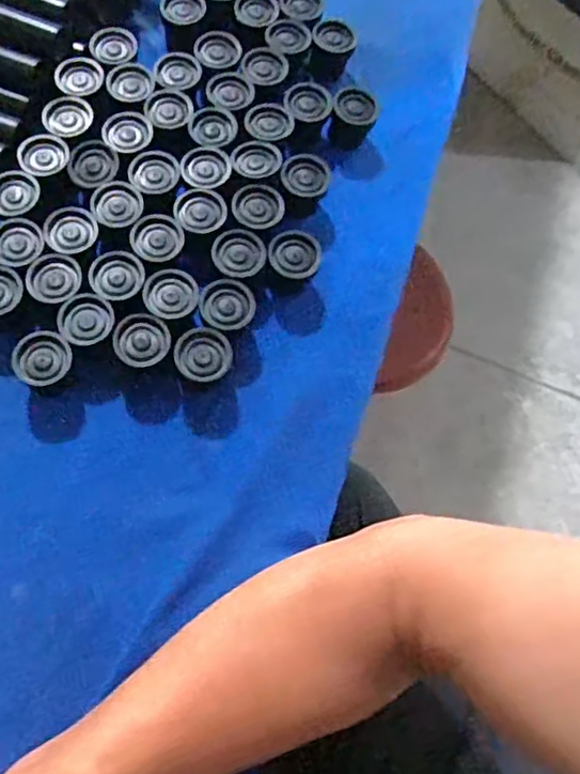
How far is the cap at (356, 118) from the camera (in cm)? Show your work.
Edge pixels: (351, 86), (351, 150)
True span ≈ 4.8 cm
Apparent span = 150 - 86 = 64 px
Focal length ≈ 640 px
Depth = focal length × true span / apparent span = 640 × 4.8 / 64 = 48.0 cm
